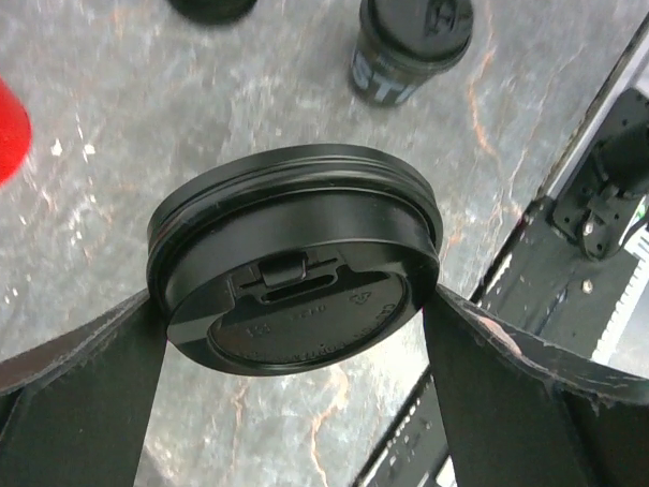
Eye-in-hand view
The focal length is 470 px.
Looking down the gripper's axis, how far ahead of the tips is the black cup seen at [417, 9]?
A: 0.08 m
B: 0.15 m
C: 0.27 m
Answer:
C
How much lateral travel brings the tool tip in line with the black cup seen at [417, 9]?
A: 0.09 m right
B: 0.09 m left
Answer:
A
